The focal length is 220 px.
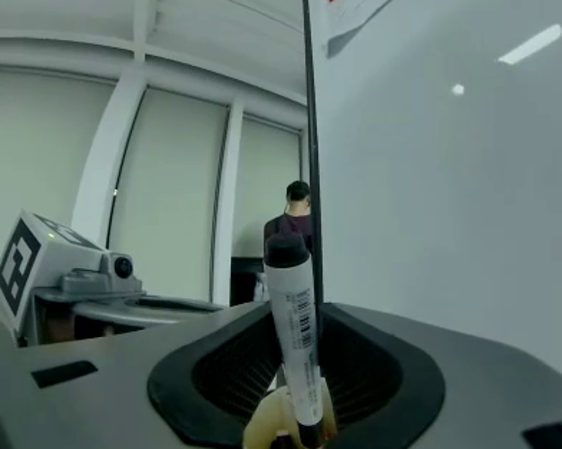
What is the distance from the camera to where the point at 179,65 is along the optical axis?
44.85 inches

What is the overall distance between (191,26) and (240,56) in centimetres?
36.7

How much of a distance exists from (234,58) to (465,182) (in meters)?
1.571

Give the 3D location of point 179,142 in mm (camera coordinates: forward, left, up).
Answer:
(1289, 669, 514)

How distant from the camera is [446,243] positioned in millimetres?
113

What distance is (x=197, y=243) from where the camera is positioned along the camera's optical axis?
1.350m

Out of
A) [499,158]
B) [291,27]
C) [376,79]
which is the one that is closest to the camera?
[499,158]

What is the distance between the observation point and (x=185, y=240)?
4.340ft

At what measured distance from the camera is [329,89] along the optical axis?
0.788ft

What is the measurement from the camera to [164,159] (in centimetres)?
125.7

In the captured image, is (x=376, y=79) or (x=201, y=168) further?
(x=201, y=168)

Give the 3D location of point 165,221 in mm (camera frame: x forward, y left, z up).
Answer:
(1274, 712, 4)

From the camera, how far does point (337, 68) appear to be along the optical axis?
224 mm

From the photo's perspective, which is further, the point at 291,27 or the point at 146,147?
the point at 146,147

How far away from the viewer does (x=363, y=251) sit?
182mm

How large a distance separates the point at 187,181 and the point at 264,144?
617mm

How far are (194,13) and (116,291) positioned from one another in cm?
144.2

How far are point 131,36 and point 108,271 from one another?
1.573 m

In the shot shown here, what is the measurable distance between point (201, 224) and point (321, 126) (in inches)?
49.05

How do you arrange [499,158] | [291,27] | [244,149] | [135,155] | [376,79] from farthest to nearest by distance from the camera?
[244,149] > [135,155] > [291,27] > [376,79] > [499,158]

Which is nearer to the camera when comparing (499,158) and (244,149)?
(499,158)

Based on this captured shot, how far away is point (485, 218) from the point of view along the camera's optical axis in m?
0.091

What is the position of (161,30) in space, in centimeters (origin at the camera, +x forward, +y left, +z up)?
(92.3, 76.7, 113.4)
